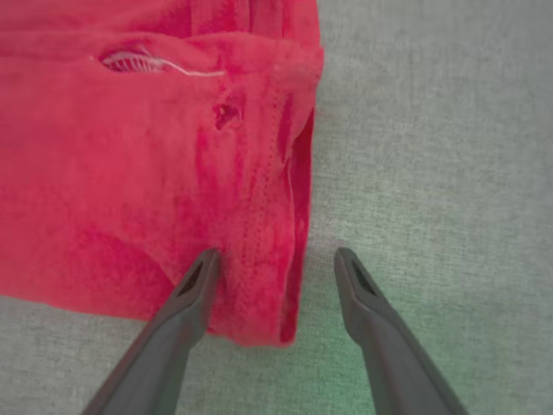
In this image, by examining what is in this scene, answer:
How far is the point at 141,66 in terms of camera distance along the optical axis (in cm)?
10.4

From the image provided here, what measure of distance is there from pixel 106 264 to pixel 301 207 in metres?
0.073

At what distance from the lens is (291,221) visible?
0.330ft

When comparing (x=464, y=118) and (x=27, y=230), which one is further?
(x=464, y=118)

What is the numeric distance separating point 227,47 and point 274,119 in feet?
0.110

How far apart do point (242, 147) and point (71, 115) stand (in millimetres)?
65

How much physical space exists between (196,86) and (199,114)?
0.43 inches

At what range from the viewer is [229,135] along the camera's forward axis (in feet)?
0.323

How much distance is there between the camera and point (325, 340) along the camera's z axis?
105 millimetres

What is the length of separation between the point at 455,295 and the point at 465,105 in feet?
0.266

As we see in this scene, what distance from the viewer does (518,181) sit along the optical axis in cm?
12.1

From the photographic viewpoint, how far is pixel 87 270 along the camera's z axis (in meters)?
0.098

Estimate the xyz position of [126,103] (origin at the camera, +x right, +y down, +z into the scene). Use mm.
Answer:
(-54, -38, 100)

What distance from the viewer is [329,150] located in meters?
0.115

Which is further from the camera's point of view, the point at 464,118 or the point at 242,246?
the point at 464,118

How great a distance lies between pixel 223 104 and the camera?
101 mm

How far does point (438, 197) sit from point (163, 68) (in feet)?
0.388

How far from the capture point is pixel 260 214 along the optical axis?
0.316 feet

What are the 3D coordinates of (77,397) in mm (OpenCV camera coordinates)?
(-73, 69, 99)

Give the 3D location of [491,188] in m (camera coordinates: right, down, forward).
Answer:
(0.089, -0.008, 0.119)
